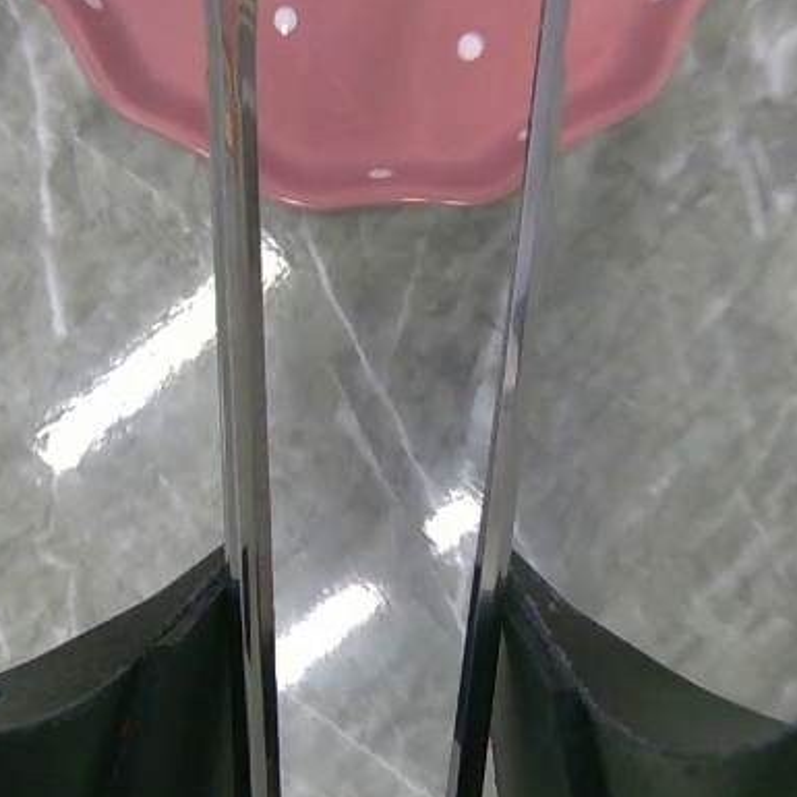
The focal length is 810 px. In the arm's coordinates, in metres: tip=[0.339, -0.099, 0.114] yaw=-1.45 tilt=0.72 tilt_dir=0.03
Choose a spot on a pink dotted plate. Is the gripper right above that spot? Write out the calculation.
Pink dotted plate: pixel (396, 61)
Where the gripper would land: (363, 460)
Error right in the picture ≈ 0.009 m
Error up in the picture ≈ 0.114 m
Picture right, in the arm's axes = (cos(yaw), sin(yaw)) = (cos(-1.45), sin(-1.45)) = (0.121, -0.993)
Picture up, in the arm's axes = (-sin(yaw), cos(yaw)) = (0.993, 0.121)
Move = error right × picture right + error up × picture up = 0.009 × (0.121, -0.993) + 0.114 × (0.993, 0.121) = (0.114, 0.005) m
Target = tip + move = (0.339, -0.099) + (0.114, 0.005) = (0.453, -0.094) m
Length of the move = √(0.114² + 0.005²) = 0.114 m
Lined up (within 0.02 m)? 0.114 ≥ 0.02, so no
